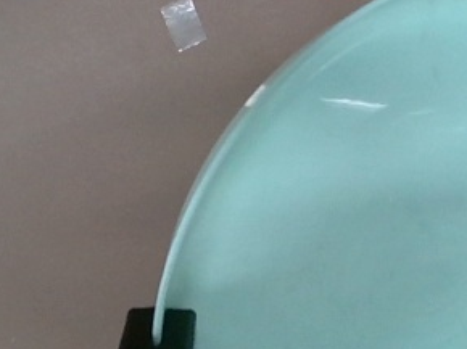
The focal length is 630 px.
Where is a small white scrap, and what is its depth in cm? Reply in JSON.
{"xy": [184, 23], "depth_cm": 37.8}
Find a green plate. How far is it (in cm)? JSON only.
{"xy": [454, 230], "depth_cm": 18.3}
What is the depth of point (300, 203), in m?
0.165
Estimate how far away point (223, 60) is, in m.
0.372
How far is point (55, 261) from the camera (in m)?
0.486
